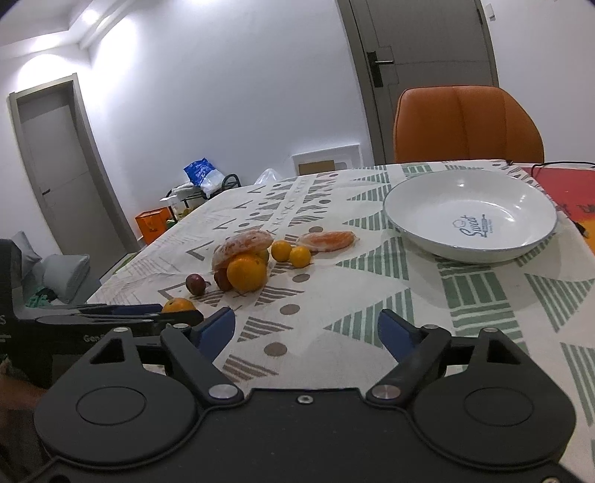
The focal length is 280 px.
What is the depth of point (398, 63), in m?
1.32
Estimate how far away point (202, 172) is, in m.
1.92
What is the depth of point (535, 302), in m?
0.17
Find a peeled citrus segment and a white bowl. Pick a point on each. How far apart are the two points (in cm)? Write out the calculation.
Peeled citrus segment: pixel (325, 240), depth: about 31.3 cm
White bowl: pixel (469, 215), depth: about 30.0 cm
Gap across the image: about 18.3 cm
Depth gap = 31.3 - 30.0 = 1.3 cm
Total distance = sqrt(gap across the image^2 + depth gap^2) = sqrt(18.3^2 + 1.3^2) = 18.3 cm
